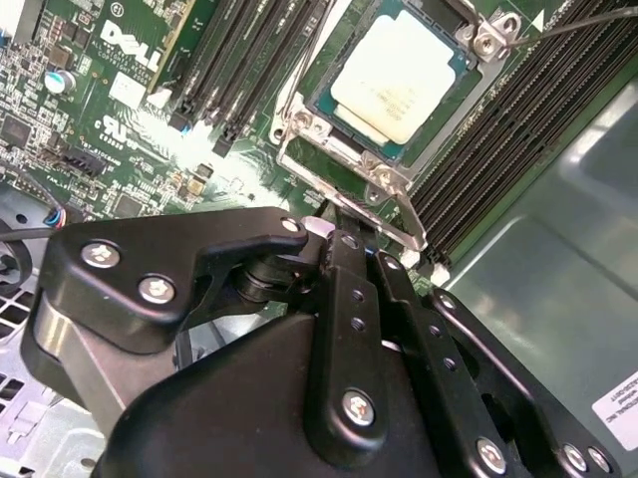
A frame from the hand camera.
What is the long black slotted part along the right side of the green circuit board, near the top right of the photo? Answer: It is a bank of memory (RAM) slots.
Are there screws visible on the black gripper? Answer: Yes, several silver screws
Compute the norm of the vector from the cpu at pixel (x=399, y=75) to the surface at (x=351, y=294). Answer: About 4.5 inches
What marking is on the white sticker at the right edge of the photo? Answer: A barcode with printed text
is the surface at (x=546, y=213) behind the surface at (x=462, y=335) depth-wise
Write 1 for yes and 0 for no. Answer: 1
